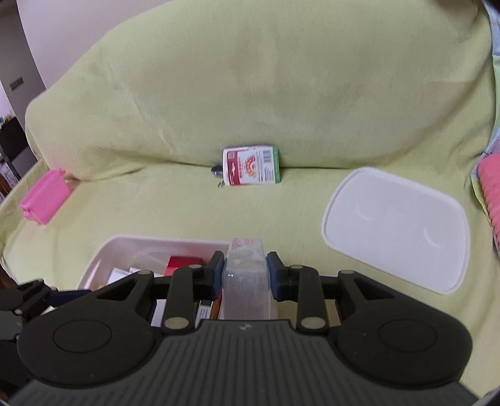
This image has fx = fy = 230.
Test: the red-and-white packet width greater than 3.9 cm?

Yes

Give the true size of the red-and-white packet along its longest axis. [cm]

12.7

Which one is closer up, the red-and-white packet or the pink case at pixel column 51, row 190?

red-and-white packet

